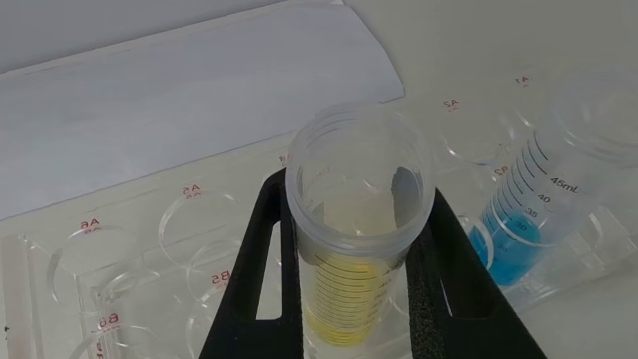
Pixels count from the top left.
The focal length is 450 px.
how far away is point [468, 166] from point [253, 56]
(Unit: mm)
Somewhere around 152 millimeters.
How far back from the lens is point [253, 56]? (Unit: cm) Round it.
Maybe 29 centimeters.
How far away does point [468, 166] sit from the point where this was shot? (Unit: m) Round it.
About 0.25 meters.
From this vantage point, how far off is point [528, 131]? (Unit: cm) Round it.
Roughly 27 centimeters.
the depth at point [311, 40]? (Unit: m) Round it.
0.30 meters.
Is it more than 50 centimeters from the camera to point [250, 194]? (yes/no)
no
